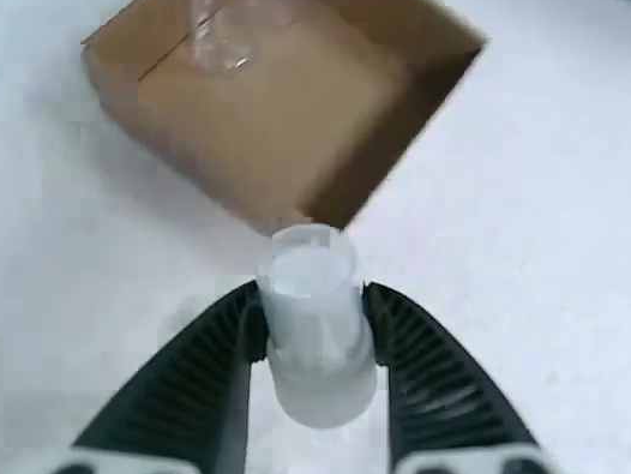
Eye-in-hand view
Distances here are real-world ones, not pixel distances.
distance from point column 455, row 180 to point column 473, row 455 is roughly 10.9 inches
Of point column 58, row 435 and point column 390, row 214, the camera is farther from point column 390, row 214.
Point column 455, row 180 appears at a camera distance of 13.4 inches.
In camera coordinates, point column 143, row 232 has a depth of 12.2 inches.
